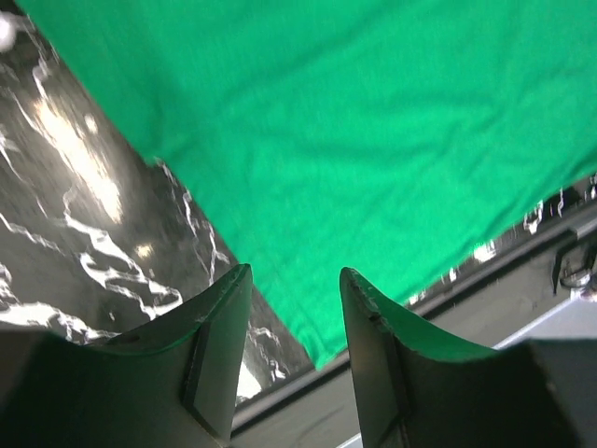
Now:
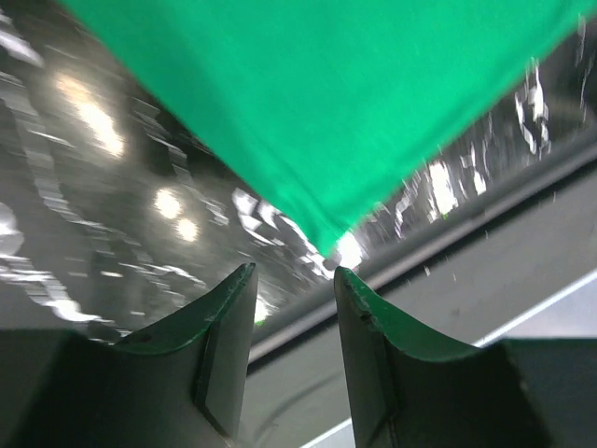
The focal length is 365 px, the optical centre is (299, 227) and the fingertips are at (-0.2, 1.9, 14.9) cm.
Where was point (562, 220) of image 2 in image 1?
[502, 295]
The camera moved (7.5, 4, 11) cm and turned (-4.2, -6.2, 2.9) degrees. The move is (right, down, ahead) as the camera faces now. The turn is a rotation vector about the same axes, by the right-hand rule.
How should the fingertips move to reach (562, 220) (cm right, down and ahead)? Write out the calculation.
In image 1: (502, 295)
Lens distortion: small
Without the rotation = (502, 295) rotated by (4.2, 6.2, -2.9) degrees = (558, 259)
Disparity in y = 259 - 220 = 39 px
Pixels from centre = 259 - 227 = 32 px
Depth = (focal length * move down - pixels from centre * move ahead) / disparity = (365 * 4 - 32 * 11) / 39 = (1460 - 352) / 39 = 1108 / 39 = 28.4 cm
Right of the camera ≈ 20.7 cm
Down from the camera ≈ -0.5 cm
Offset = (right, down, depth) - fingertips = (20.7, -0.5, 28.4) - (-0.2, 1.9, 14.9) = (20.9, -2.4, 13.5) cm
Between the fingers? no
